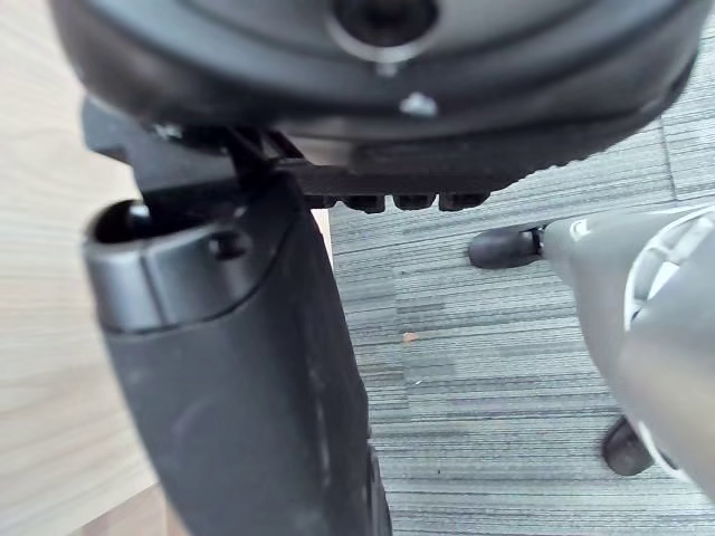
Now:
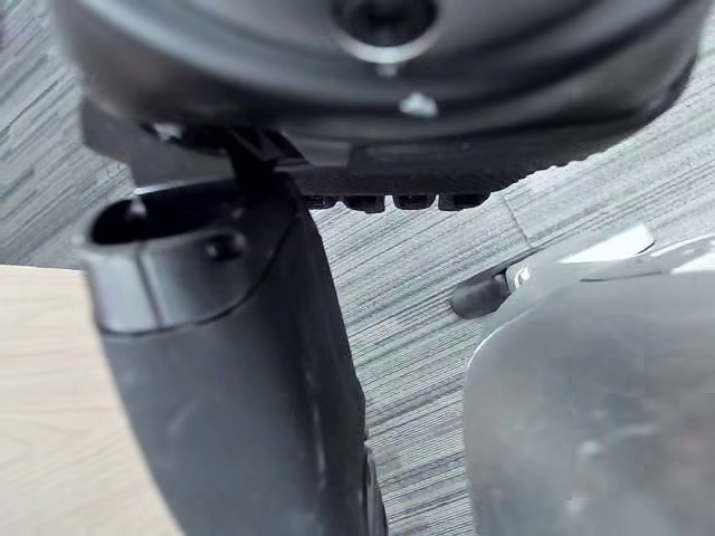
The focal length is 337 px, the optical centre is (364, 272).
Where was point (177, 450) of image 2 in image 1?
moved
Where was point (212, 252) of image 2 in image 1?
on the gripper
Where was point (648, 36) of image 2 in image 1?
on the gripper
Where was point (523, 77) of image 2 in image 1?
on the gripper
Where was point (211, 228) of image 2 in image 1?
on the gripper
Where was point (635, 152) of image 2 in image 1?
out of view
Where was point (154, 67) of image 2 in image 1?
on the gripper
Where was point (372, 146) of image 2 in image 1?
on the gripper
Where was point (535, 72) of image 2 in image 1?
on the gripper
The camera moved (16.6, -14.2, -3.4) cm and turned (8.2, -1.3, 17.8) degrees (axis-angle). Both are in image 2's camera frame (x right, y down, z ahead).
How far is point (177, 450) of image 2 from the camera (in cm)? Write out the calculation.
Same point in image 1: it moved, so can't triangulate
Depth ≈ 5.2 cm
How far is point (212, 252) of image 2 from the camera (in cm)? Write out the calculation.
Same point in image 1: it moves with the camera, so can't triangulate
Depth ≈ 4.8 cm
